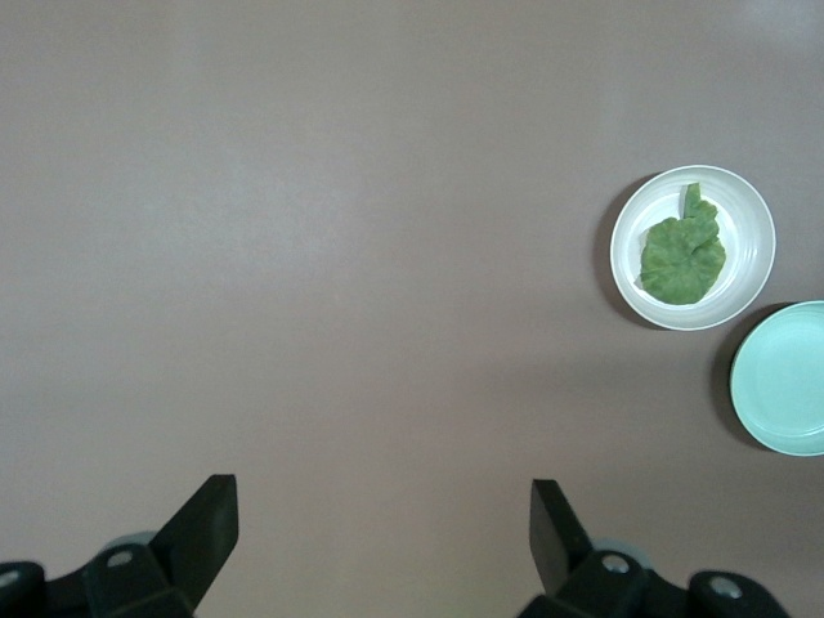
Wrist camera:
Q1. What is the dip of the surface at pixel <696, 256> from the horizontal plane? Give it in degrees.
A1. 7

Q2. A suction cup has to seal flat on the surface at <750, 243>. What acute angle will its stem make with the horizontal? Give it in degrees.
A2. 70

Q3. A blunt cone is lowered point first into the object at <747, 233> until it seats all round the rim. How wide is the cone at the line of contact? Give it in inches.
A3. 7

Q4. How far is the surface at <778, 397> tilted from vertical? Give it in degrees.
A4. 89

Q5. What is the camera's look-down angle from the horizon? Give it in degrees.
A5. 84

